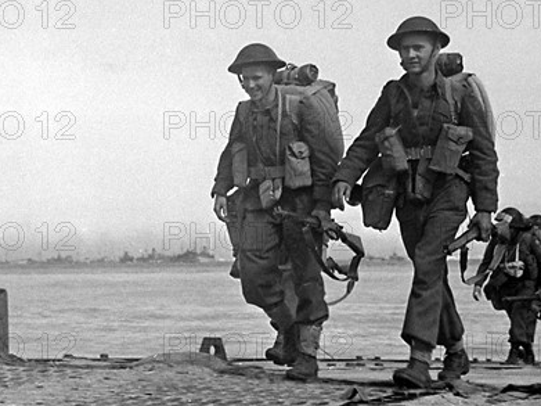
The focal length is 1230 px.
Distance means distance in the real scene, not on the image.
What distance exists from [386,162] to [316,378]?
58.0 inches

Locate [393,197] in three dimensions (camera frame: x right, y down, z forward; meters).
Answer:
(0.80, -0.04, 7.94)

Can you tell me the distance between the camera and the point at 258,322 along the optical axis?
95.1 feet

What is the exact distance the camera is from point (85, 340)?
20.0 metres

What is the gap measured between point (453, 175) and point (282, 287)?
1760 millimetres

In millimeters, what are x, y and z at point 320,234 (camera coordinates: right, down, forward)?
(337, 215, 8285)

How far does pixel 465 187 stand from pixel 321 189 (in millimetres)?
1049

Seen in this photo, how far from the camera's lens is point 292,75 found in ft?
30.1

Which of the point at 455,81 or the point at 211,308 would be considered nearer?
the point at 455,81

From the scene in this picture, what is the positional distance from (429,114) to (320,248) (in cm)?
125

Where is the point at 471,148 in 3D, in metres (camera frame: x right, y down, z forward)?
(1.27, -0.34, 7.72)

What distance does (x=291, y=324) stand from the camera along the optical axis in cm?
898

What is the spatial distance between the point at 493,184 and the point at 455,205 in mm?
270

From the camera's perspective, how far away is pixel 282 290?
8.86m

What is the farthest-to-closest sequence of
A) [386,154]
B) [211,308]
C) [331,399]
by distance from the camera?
1. [211,308]
2. [386,154]
3. [331,399]

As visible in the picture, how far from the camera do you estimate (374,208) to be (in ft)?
26.2

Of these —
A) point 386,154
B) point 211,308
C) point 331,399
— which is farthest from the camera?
point 211,308

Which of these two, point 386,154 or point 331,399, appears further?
point 386,154

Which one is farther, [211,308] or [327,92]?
[211,308]

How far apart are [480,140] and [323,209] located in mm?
1219

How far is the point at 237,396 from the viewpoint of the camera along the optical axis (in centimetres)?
689

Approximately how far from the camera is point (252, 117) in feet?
28.2

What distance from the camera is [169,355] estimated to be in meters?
8.76
